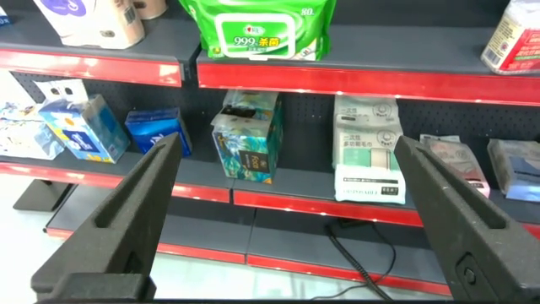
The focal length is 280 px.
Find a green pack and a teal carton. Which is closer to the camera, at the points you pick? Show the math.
Green pack: at (256, 29), depth: about 38.9 cm
Teal carton: at (248, 122), depth: about 62.9 cm
Comparison: 38.9 < 62.9
Closer: green pack
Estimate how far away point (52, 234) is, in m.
1.279
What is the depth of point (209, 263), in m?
1.100
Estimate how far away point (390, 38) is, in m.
0.469
